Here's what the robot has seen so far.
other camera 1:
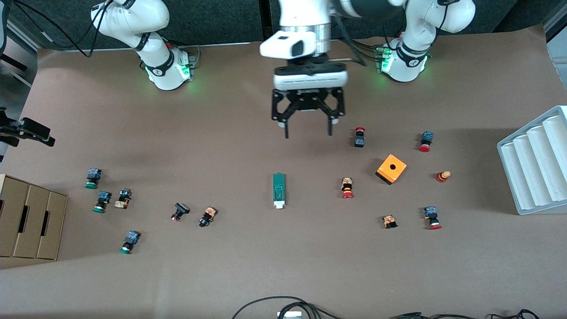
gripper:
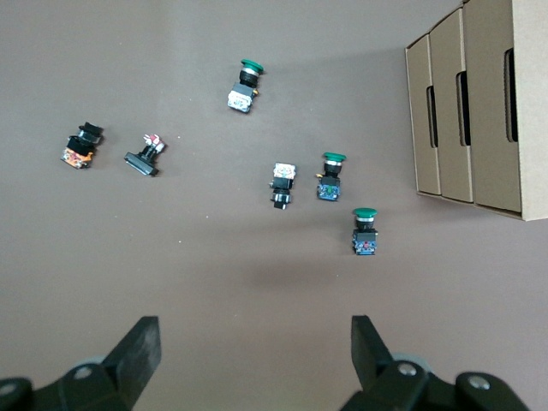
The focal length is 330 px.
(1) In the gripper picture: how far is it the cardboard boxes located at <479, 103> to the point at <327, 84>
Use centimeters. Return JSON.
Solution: {"value_cm": 25}
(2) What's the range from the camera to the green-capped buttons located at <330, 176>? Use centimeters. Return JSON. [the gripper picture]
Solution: {"value_cm": 56}
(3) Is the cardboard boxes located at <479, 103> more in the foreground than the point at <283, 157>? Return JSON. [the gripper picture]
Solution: {"value": true}
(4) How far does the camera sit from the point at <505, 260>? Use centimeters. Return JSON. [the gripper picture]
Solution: {"value_cm": 59}
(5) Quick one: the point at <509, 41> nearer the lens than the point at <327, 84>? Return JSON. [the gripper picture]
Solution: {"value": true}
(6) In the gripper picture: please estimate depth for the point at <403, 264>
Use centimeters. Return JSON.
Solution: {"value_cm": 60}
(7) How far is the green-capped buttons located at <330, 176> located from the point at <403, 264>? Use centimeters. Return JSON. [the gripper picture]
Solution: {"value_cm": 21}
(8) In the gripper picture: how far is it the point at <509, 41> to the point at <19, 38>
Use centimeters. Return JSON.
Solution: {"value_cm": 70}
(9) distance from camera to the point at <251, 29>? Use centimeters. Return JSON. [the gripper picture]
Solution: {"value_cm": 54}
